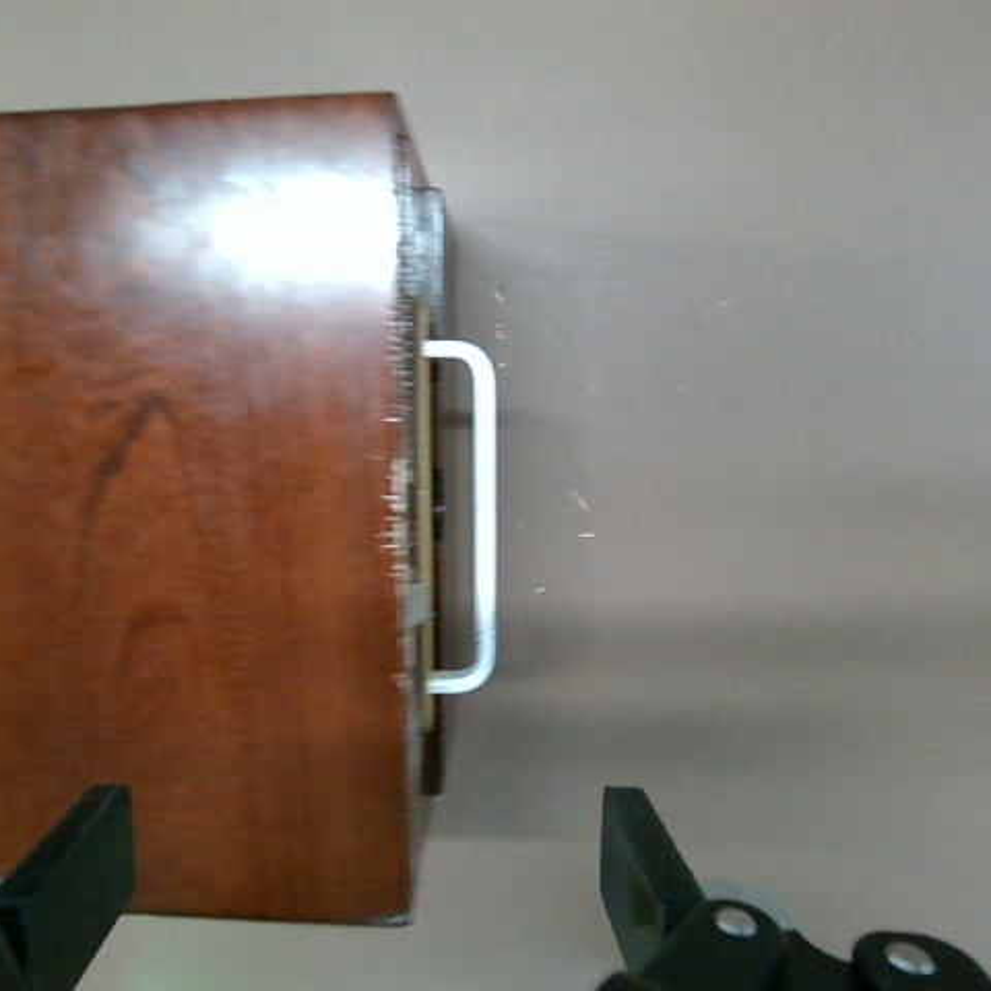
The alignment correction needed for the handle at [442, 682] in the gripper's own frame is 2.1 centimetres to the right and 4.1 centimetres down.
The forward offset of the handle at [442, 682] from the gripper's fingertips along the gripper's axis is 21.4 centimetres.
